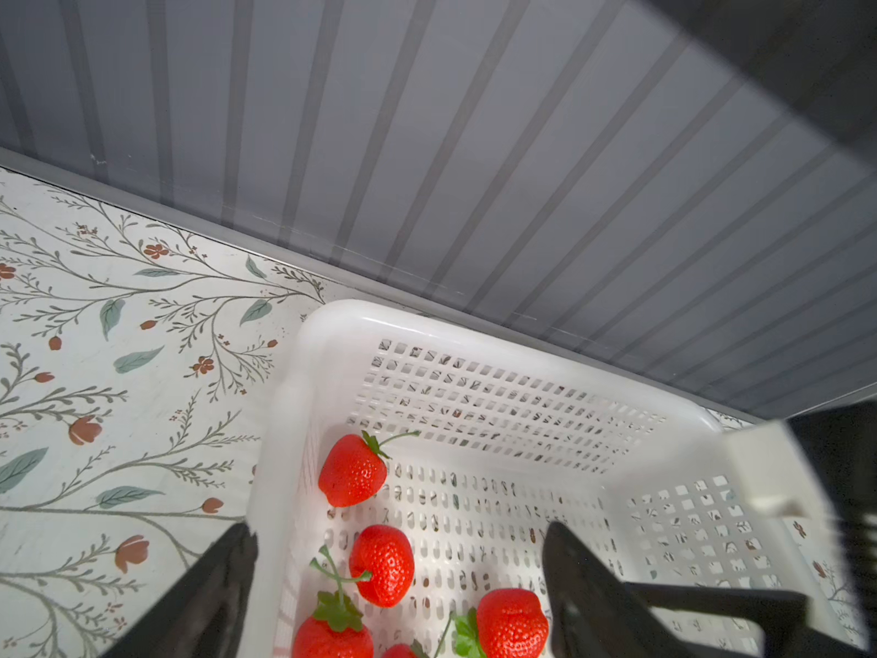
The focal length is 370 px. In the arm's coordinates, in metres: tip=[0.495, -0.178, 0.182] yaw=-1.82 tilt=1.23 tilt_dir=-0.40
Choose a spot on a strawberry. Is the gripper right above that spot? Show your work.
Strawberry: pixel (383, 554)
Going straight down, the gripper lands at: (284, 617)
Gap right in the picture ≈ 0.043 m
Gap up in the picture ≈ 0.025 m
Picture right, in the arm's axes = (cos(yaw), sin(yaw)) = (cos(-1.82), sin(-1.82)) = (-0.247, -0.969)
Picture up, in the arm's axes = (-sin(yaw), cos(yaw)) = (0.969, -0.247)
Move = gap right × picture right + gap up × picture up = 0.043 × (-0.247, -0.969) + 0.025 × (0.969, -0.247) = (0.014, -0.048) m
Goal = tip + move = (0.495, -0.178) + (0.014, -0.048) = (0.509, -0.226) m
Length of the move = √(0.014² + (-0.048)²) = 0.050 m
Lined up (within 0.02 m)? 0.050 ≥ 0.02, so no
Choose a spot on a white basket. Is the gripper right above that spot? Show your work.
White basket: pixel (548, 439)
Going straight down, the gripper lands at: (284, 617)
Gap right in the picture ≈ 0.178 m
Gap up in the picture ≈ 0.111 m
Picture right, in the arm's axes = (cos(yaw), sin(yaw)) = (cos(-1.82), sin(-1.82)) = (-0.247, -0.969)
Picture up, in the arm's axes = (-sin(yaw), cos(yaw)) = (0.969, -0.247)
Move = gap right × picture right + gap up × picture up = 0.178 × (-0.247, -0.969) + 0.111 × (0.969, -0.247) = (0.064, -0.200) m
Goal = tip + move = (0.495, -0.178) + (0.064, -0.200) = (0.559, -0.378) m
Length of the move = √(0.064² + (-0.200)²) = 0.210 m
Lined up (within 0.02 m)? 0.210 ≥ 0.02, so no
